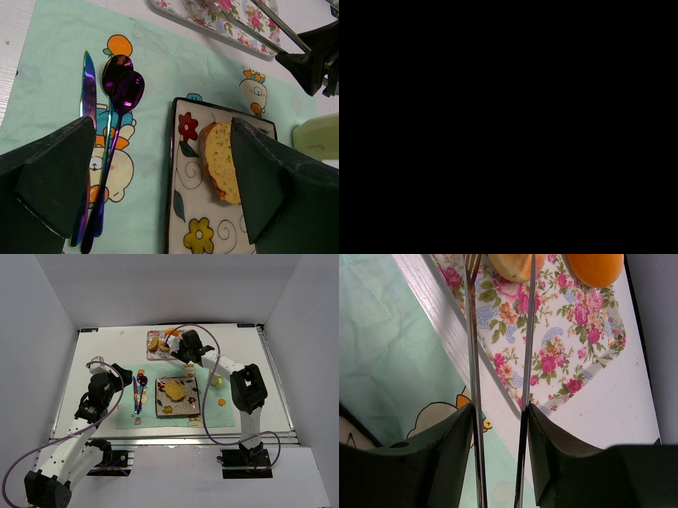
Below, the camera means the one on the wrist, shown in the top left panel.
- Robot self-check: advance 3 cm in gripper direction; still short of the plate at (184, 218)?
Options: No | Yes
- No
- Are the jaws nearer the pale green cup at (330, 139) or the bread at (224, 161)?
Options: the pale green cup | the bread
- the bread
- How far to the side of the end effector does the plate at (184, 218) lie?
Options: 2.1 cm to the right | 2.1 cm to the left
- 2.1 cm to the right
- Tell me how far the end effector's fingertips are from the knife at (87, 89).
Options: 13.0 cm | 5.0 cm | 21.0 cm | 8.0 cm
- 21.0 cm
